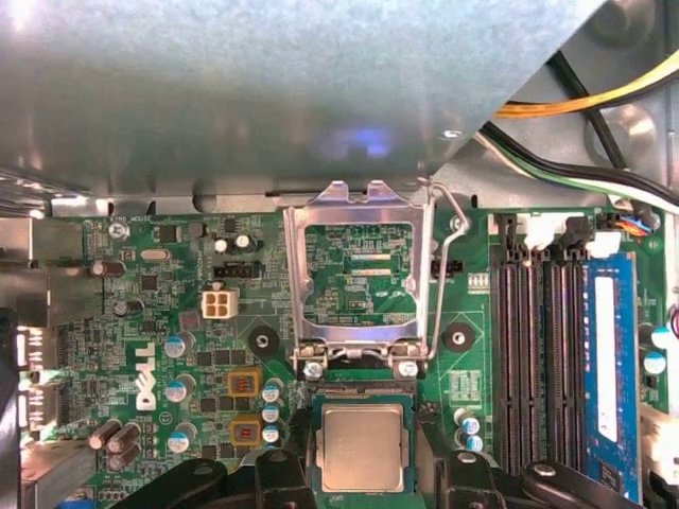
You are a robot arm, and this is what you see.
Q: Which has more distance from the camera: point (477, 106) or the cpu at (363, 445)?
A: cpu at (363, 445)
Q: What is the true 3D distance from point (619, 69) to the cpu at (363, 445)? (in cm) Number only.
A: 18
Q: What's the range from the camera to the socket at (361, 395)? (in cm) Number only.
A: 15
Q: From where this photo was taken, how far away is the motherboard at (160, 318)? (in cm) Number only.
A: 16
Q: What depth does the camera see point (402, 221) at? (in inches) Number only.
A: 5
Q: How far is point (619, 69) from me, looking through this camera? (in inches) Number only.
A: 7
